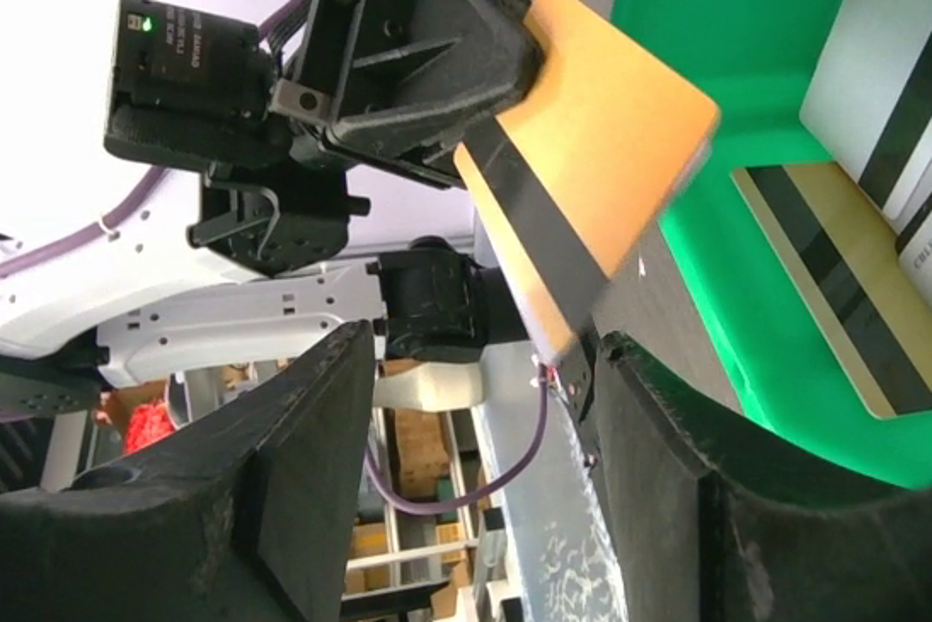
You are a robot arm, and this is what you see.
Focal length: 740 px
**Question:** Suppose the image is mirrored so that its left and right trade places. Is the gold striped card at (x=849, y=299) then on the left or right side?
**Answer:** left

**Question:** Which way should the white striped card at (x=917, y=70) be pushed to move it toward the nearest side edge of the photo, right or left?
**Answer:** right

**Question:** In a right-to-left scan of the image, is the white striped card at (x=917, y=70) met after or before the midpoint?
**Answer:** before

